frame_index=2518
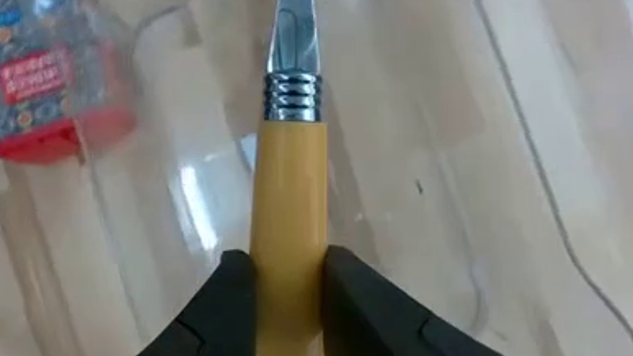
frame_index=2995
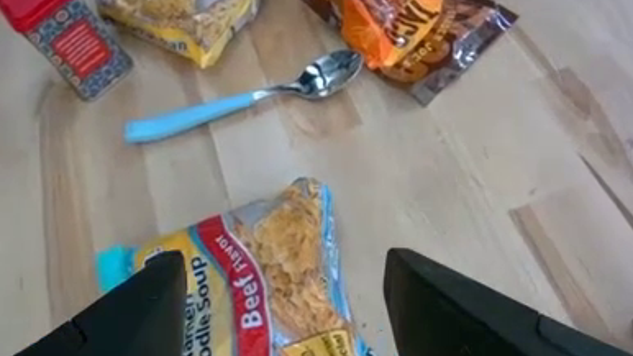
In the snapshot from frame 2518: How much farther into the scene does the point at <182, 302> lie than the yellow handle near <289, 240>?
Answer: 187 mm
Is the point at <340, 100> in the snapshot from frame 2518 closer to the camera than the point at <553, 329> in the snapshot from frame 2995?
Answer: no
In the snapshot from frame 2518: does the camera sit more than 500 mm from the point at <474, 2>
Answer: no
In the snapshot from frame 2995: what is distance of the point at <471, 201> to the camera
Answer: 277 mm
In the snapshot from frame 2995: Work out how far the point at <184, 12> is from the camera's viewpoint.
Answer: 339 mm
